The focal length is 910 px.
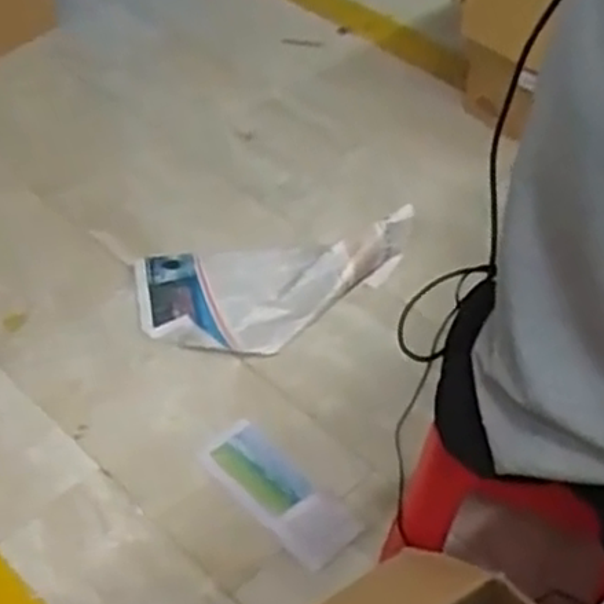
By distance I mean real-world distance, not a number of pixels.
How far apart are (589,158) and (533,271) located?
0.125 m

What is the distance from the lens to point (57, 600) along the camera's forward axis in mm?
1194

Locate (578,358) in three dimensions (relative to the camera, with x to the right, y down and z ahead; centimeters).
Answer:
(22.0, 4.5, 71.9)

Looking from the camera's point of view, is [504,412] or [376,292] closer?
[504,412]

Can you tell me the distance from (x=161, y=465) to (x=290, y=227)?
637mm

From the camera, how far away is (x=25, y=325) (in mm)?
1443

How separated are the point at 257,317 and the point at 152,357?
0.192 m

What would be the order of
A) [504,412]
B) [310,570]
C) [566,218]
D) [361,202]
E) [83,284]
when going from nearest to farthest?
[566,218], [504,412], [310,570], [83,284], [361,202]

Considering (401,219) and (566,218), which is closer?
(566,218)

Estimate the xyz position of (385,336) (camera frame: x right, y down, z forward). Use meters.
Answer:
(0.139, 0.058, 1.497)

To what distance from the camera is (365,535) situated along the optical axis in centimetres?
125.8

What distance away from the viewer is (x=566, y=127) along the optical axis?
62.4 centimetres

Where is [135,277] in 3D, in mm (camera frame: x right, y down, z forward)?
(-295, -42, 1626)

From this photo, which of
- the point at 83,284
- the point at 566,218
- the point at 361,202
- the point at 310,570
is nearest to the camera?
the point at 566,218

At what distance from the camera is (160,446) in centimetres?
137.6

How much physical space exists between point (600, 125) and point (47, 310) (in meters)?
1.041

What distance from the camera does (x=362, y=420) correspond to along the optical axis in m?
1.382

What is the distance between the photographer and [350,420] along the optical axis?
1.389 m

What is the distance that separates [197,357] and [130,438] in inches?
7.19

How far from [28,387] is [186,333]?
26.5cm

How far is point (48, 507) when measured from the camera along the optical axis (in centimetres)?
129.5

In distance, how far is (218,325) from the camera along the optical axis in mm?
1519
